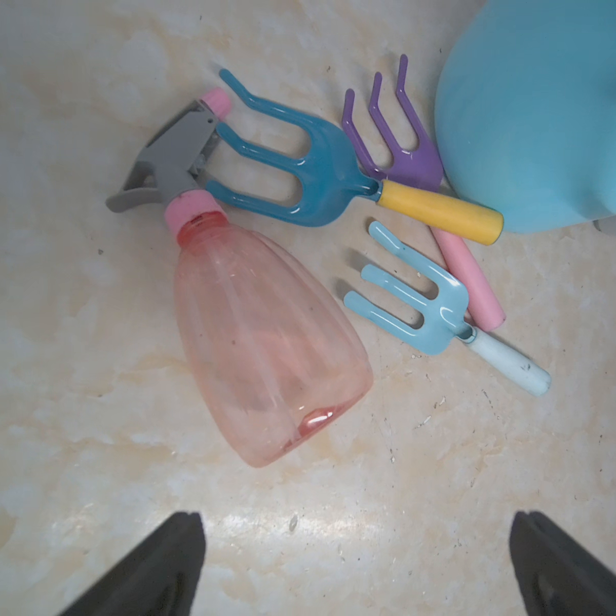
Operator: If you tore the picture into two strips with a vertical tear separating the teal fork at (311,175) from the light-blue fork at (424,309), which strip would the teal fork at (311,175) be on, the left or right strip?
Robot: left
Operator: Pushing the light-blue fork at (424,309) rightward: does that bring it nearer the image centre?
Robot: no
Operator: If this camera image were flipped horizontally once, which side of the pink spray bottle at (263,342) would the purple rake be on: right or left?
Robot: left
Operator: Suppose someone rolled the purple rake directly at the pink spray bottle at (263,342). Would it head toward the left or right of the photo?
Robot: left
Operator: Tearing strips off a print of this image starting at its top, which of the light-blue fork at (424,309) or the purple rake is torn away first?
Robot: the purple rake
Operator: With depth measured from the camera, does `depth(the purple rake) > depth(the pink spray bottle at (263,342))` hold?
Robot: yes
